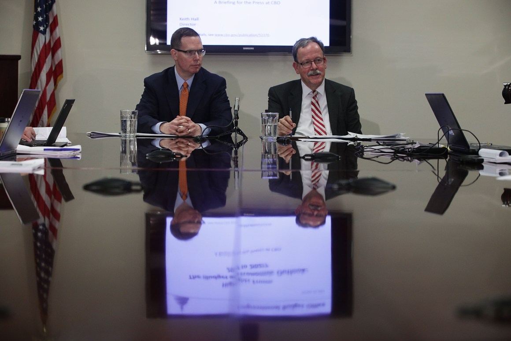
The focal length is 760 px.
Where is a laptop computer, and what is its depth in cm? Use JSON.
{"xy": [54, 129], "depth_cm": 259.7}
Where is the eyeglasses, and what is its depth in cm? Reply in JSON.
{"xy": [193, 52], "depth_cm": 372.8}
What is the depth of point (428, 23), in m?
4.46
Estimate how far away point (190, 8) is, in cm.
427.4
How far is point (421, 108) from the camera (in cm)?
454.7
